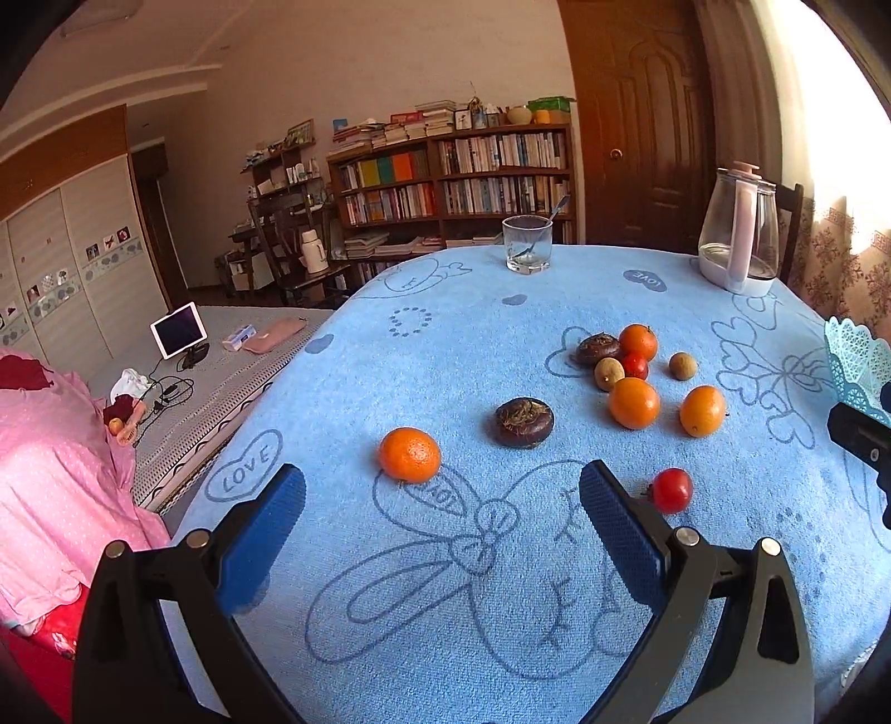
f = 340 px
Starting from the middle of the photo, should the arm slide right or left to avoid the red tomato at pixel (672, 489)? -> left
If the image were flipped left-to-right, on which side of the dark brown fruit at pixel (524, 422) would the red tomato at pixel (672, 489) be, right or left? -> left
